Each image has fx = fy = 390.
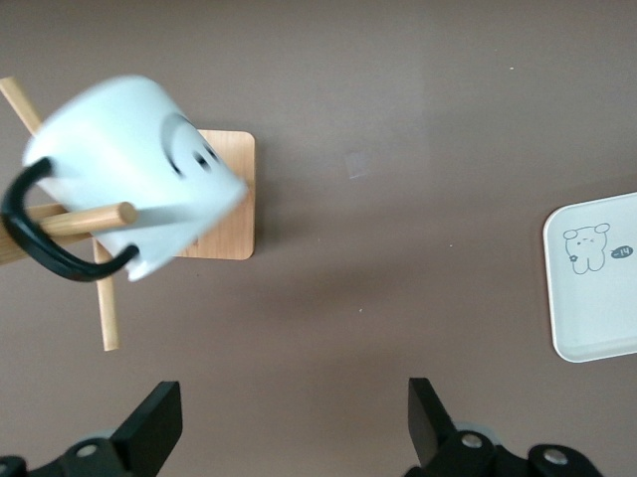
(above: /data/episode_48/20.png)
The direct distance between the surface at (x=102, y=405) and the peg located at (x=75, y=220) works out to 496 mm.
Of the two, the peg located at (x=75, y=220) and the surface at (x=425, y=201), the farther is the surface at (x=425, y=201).
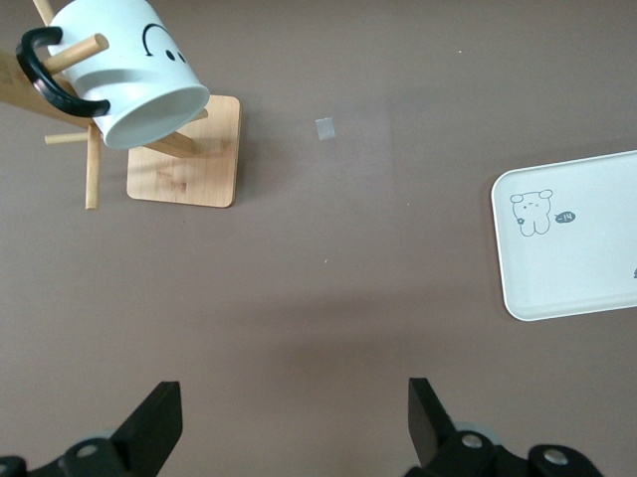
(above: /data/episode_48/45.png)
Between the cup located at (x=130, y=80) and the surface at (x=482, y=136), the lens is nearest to the cup located at (x=130, y=80).
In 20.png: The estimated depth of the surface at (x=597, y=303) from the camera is 511 mm.
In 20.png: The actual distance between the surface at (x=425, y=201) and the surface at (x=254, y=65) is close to 267 mm.
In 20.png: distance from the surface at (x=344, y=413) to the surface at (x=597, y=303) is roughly 375 mm
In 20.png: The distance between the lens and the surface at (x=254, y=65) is 458 mm.
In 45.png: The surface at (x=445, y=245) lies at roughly 559 mm from the camera.
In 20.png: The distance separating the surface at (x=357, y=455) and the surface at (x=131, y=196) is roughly 516 mm.
